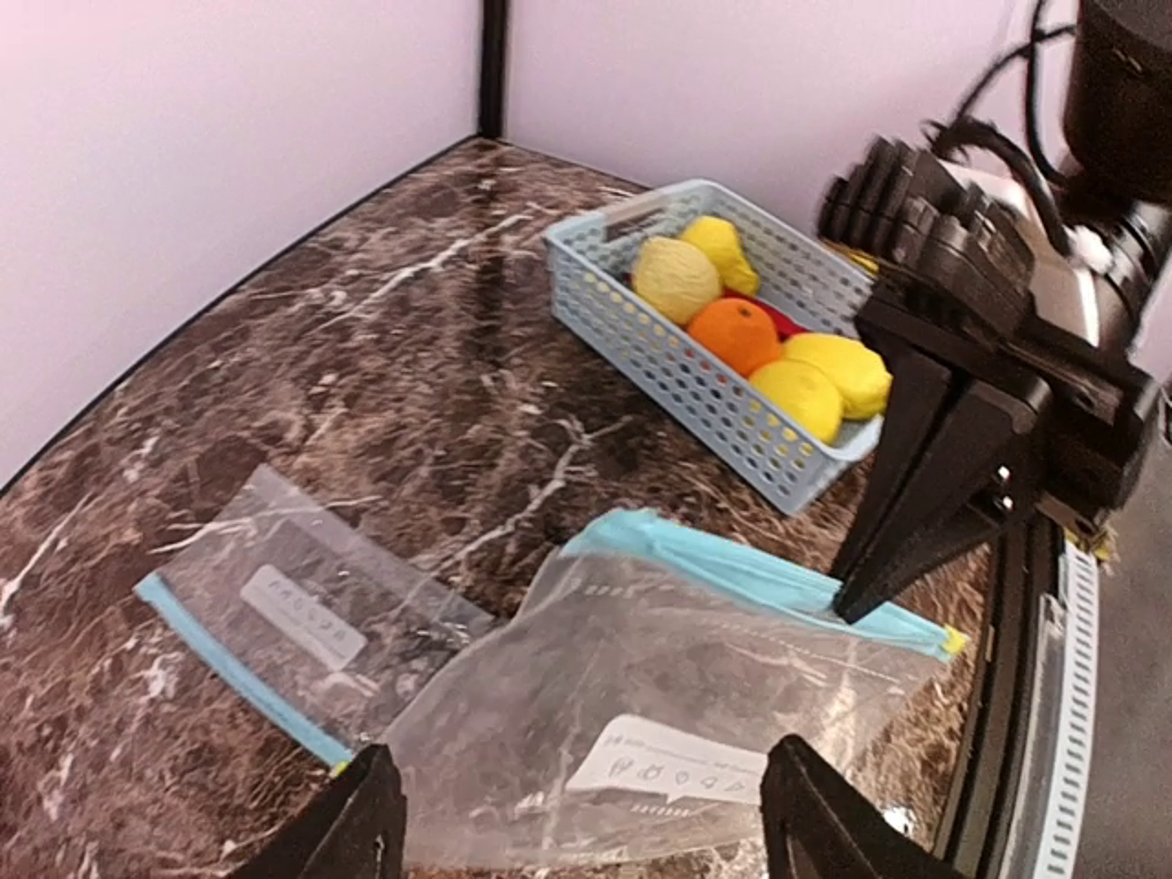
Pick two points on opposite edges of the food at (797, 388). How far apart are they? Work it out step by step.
True size: about 6.7 cm
Edge pixels: (767, 364), (842, 424)
Apparent size = sqrt((842 - 767)^2 + (424 - 364)^2) = 96 px
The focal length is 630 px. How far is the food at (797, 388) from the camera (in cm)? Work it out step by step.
Depth = focal length * true size / apparent size = 630 * 6.7 / 96 = 44.0 cm
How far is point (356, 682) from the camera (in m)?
0.33
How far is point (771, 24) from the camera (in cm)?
57.3
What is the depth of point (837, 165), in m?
0.65
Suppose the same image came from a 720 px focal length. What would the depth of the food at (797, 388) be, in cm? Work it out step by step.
Depth = focal length * true size / apparent size = 720 * 6.7 / 96 = 50.2 cm
